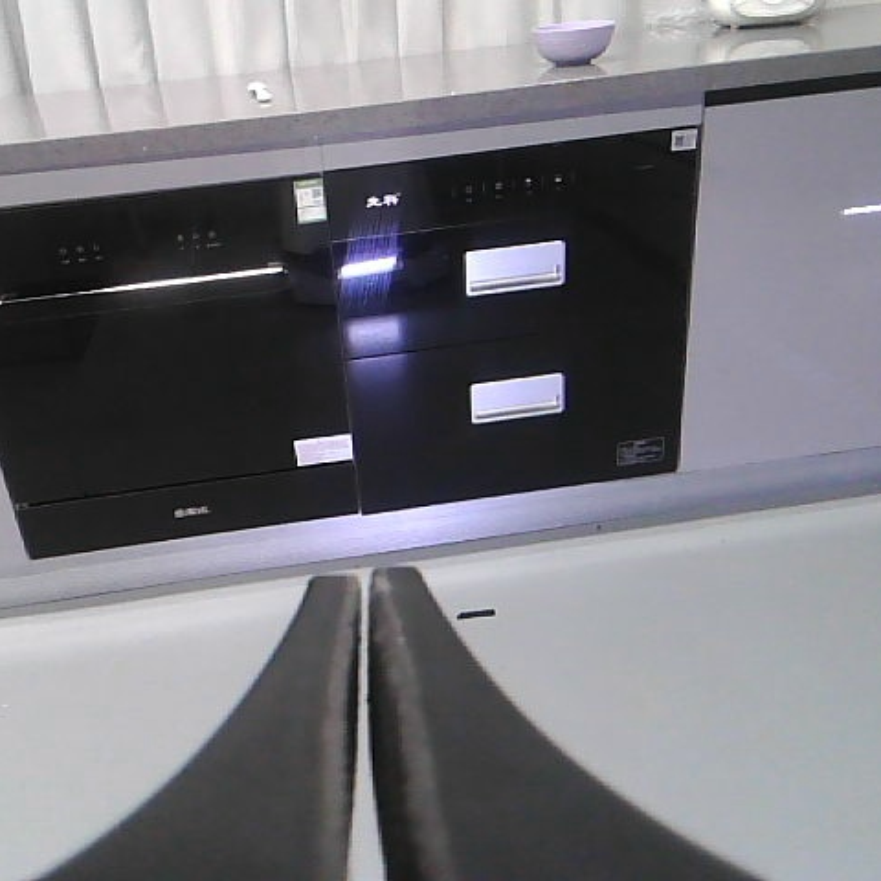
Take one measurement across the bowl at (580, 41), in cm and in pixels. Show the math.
Real size ≈ 11.6 cm
Opposite edges: (536, 46), (610, 38)
Size in pixels = sqrt((610 - 536)^2 + (46 - 38)^2) = 74 px
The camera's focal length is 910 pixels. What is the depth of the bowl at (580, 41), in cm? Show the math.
Distance from the camera = focal length * real size / size in pixels = 910 * 11.6 / 74 = 142.6 cm
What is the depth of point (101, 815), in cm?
129.0
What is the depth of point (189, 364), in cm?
147.9
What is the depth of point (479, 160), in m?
1.389
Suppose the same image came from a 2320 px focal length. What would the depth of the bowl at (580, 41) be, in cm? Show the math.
Distance from the camera = focal length * real size / size in pixels = 2320 * 11.6 / 74 = 363.7 cm
